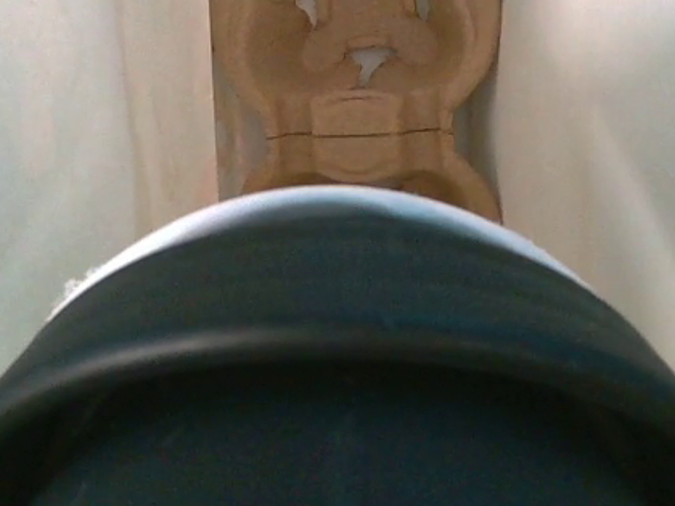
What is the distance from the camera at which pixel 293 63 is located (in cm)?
24.5

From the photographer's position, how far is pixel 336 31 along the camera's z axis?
0.249m

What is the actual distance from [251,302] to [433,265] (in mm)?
17

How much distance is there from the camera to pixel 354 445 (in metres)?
0.050

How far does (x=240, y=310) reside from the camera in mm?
54

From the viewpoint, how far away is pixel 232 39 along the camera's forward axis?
227 millimetres

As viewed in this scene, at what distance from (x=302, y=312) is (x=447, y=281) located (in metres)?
0.014

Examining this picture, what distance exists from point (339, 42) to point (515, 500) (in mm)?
225

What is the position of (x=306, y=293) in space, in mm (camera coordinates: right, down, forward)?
(-3, 3, 55)

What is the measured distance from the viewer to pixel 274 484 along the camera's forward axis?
0.160 feet

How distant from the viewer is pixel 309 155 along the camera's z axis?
238 mm

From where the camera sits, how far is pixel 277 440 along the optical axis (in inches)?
2.02

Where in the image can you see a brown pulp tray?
[357,36]

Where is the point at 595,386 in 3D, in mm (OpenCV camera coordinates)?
(23, 12, 56)
